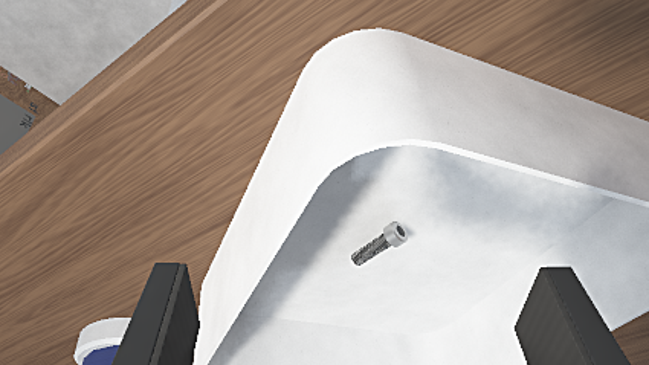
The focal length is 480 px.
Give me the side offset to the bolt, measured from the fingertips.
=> right: 3 centimeters
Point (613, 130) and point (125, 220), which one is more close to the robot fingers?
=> point (613, 130)
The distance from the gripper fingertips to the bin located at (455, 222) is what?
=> about 23 centimeters
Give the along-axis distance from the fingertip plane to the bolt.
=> about 16 centimeters
